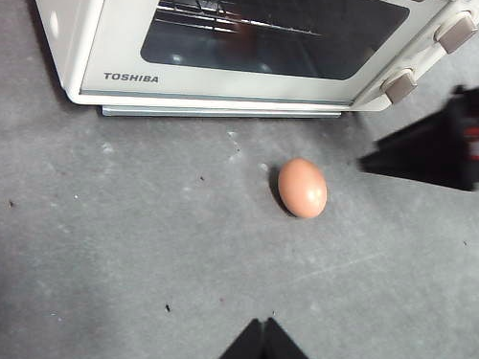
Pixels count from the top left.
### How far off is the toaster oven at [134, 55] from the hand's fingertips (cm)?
24.1 cm

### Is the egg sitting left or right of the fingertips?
right

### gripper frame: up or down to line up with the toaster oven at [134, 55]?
up

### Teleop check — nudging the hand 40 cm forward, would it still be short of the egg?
no

